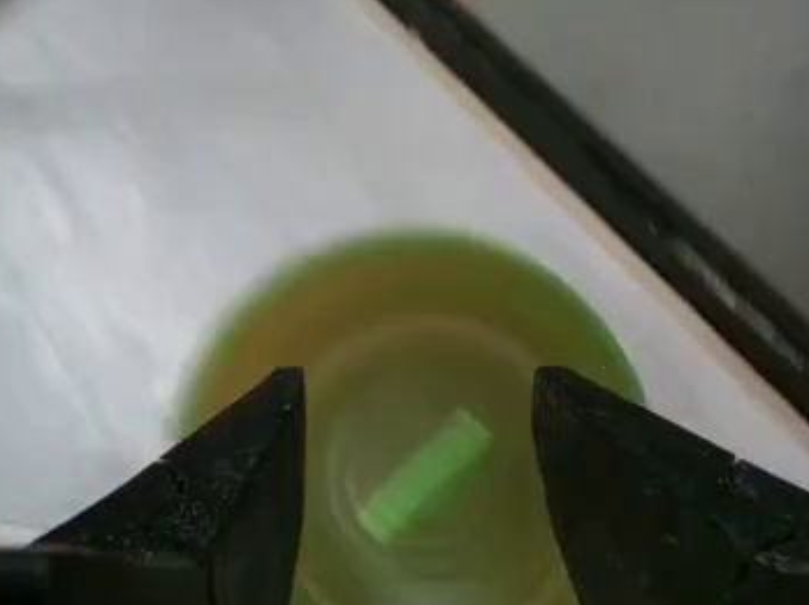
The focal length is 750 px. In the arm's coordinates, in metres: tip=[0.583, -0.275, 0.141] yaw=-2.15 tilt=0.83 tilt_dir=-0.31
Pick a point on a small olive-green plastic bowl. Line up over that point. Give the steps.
Small olive-green plastic bowl: at (411, 443)
Where the gripper would land: (510, 510)
Gap right in the image ~ -0.028 m
Gap up in the image ~ 0.020 m
Image right, in the arm's axes = (cos(yaw), sin(yaw)) = (cos(-2.15), sin(-2.15)) = (-0.547, -0.837)
Image up, in the arm's axes = (-sin(yaw), cos(yaw)) = (0.837, -0.547)
Move = gap right * image right + gap up * image up = -0.028 * (-0.547, -0.837) + 0.020 * (0.837, -0.547) = (0.032, 0.012) m
Target = tip + move = (0.583, -0.275) + (0.032, 0.012) = (0.615, -0.263) m
Distance to move = sqrt(0.032**2 + 0.012**2) = 0.034 m
Already lined up (within 0.02 m)? 0.034 >= 0.02, so no
